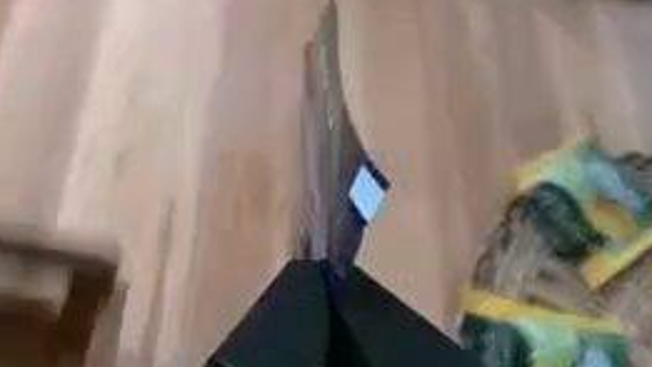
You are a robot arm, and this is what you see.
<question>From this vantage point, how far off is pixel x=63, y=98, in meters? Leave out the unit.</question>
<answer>0.356</answer>
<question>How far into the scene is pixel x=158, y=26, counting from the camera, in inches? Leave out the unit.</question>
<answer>15.8</answer>
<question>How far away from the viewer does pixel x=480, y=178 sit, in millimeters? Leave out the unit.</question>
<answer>413</answer>
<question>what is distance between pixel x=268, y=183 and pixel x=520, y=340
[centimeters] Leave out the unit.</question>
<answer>12.7</answer>
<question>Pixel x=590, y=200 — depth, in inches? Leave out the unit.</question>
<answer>16.0</answer>
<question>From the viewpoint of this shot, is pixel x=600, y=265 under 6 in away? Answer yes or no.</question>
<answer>No.</answer>
